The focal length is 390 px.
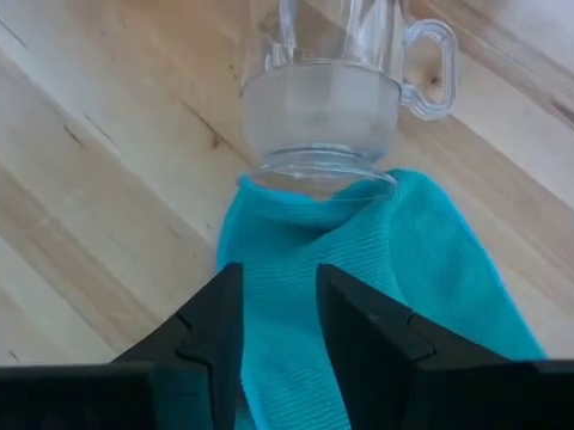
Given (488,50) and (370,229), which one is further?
(488,50)

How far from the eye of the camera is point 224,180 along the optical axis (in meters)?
0.199

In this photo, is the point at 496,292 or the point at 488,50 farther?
the point at 488,50

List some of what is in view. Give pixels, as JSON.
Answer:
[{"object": "teal cloth", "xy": [352, 275]}]

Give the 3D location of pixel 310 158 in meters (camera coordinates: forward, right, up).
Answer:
(0.147, 0.008, 0.021)

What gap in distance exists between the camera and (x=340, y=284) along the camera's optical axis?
9.3 cm

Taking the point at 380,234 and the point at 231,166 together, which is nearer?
the point at 380,234

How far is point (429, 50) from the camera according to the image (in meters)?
0.214

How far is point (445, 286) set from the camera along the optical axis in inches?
7.59

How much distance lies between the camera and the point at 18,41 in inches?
8.07

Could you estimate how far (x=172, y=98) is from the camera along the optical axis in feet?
0.669

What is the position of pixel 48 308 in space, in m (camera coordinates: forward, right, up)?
(0.185, -0.120, -0.047)

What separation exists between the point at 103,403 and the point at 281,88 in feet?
0.421

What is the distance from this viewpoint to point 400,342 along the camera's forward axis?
0.222 feet

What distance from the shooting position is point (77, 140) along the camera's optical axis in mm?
198

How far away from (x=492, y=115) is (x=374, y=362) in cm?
18.1

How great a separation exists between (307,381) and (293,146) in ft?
0.311

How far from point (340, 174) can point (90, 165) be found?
132 millimetres
